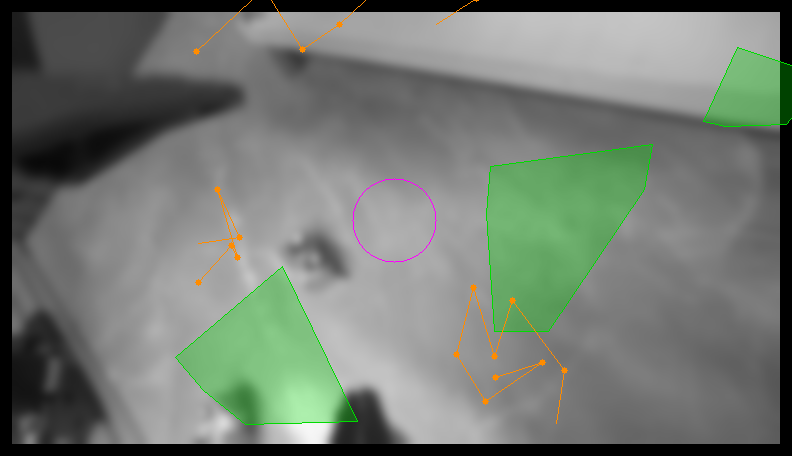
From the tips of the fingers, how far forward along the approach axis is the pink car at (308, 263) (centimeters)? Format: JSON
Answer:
{"estimate_cm": 12.9}
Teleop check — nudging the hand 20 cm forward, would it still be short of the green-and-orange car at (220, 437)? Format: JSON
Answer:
{"estimate": false}
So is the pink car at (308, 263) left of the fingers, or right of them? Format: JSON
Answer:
{"estimate": "left"}
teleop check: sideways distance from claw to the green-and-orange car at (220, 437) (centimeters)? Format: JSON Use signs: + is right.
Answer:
{"right_cm": -9.7}
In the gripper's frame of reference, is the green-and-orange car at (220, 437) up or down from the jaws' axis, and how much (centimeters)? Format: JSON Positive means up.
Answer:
{"up_cm": -12.6}
